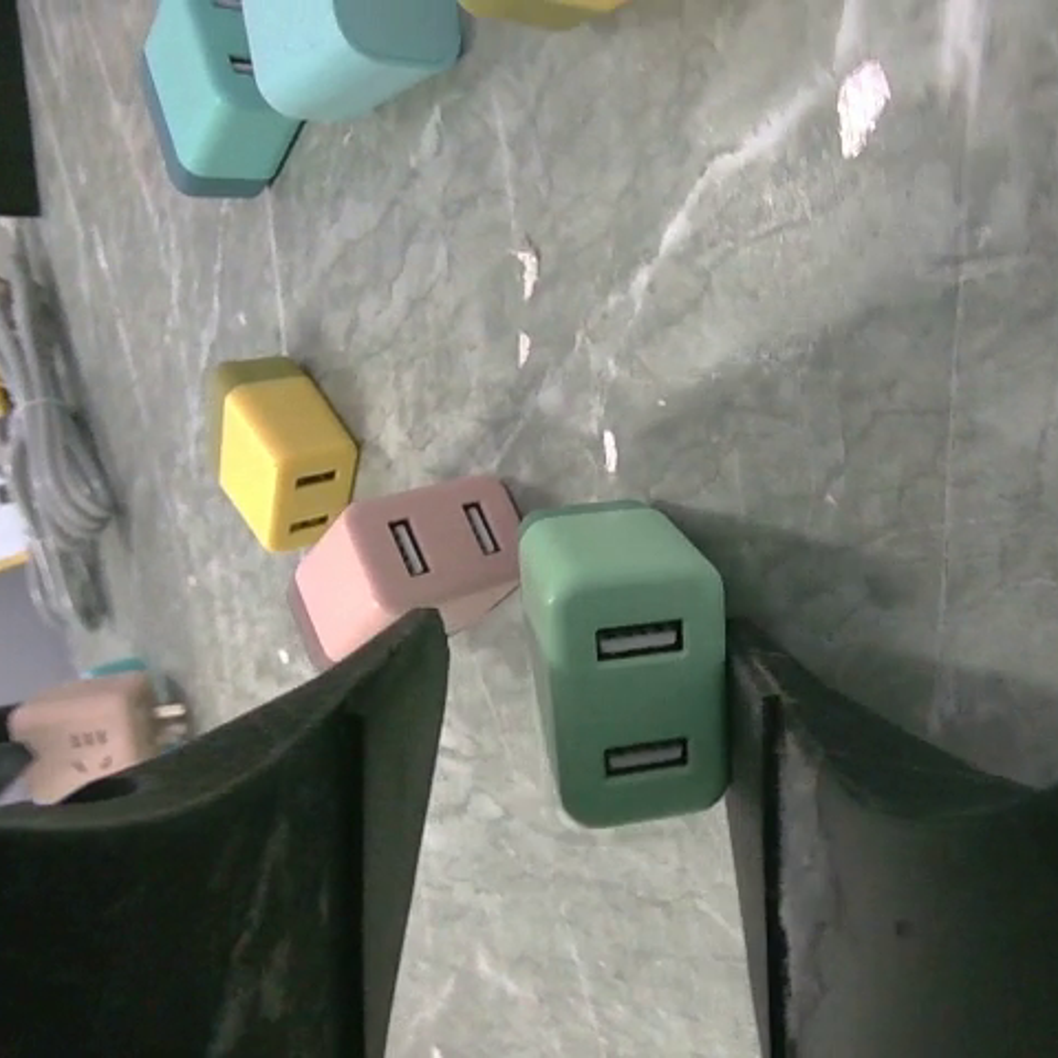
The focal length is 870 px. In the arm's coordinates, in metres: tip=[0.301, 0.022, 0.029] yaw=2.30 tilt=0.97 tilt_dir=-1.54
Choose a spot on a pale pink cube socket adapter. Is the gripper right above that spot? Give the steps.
Pale pink cube socket adapter: pixel (437, 545)
Where the gripper would land: (679, 590)
Offset right in the picture ≈ -0.046 m
Offset up in the picture ≈ 0.002 m
Picture right, in the arm's axes = (cos(yaw), sin(yaw)) = (cos(2.30), sin(2.30)) = (-0.666, 0.746)
Picture up, in the arm's axes = (-sin(yaw), cos(yaw)) = (-0.746, -0.666)
Move = offset right × picture right + offset up × picture up = -0.046 × (-0.666, 0.746) + 0.002 × (-0.746, -0.666) = (0.029, -0.036) m
Target = tip + move = (0.301, 0.022) + (0.029, -0.036) = (0.330, -0.014) m
Distance to move = √(0.029² + (-0.036)²) = 0.046 m
Lined up (within 0.02 m)? 0.046 ≥ 0.02, so no
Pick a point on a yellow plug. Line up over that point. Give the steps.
Yellow plug: pixel (285, 450)
Where the gripper would land: (679, 590)
Offset right in the picture ≈ -0.126 m
Offset up in the picture ≈ 0.007 m
Picture right, in the arm's axes = (cos(yaw), sin(yaw)) = (cos(2.30), sin(2.30)) = (-0.666, 0.746)
Picture up, in the arm's axes = (-sin(yaw), cos(yaw)) = (-0.746, -0.666)
Move = offset right × picture right + offset up × picture up = -0.126 × (-0.666, 0.746) + 0.007 × (-0.746, -0.666) = (0.079, -0.099) m
Target = tip + move = (0.301, 0.022) + (0.079, -0.099) = (0.380, -0.077) m
Distance to move = √(0.079² + (-0.099)²) = 0.127 m
Lined up already (within 0.02 m)? 0.127 ≥ 0.02, so no
